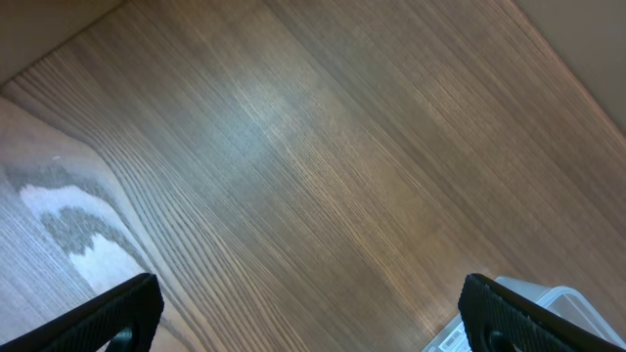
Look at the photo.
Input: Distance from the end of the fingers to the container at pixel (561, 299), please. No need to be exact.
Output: Approximately 0.34 m.
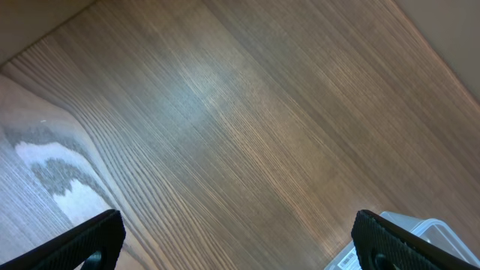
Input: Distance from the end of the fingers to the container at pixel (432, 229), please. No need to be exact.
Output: Approximately 0.35 m.
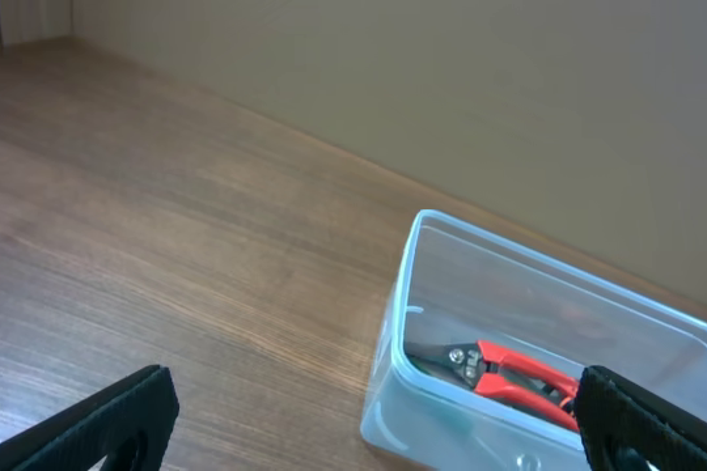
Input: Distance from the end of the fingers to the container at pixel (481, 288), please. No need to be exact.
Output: Approximately 0.33 m.
